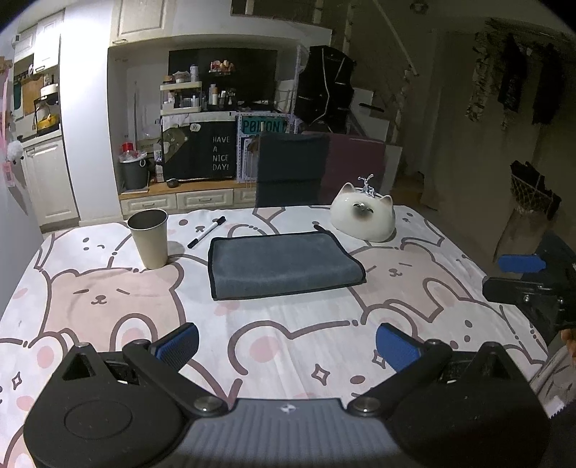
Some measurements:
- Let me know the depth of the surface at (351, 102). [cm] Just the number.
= 191.0
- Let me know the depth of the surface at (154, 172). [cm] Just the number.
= 205.5
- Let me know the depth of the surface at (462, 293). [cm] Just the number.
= 53.2
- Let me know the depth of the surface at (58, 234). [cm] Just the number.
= 55.3
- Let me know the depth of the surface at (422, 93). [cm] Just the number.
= 235.1
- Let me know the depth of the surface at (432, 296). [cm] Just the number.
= 52.1
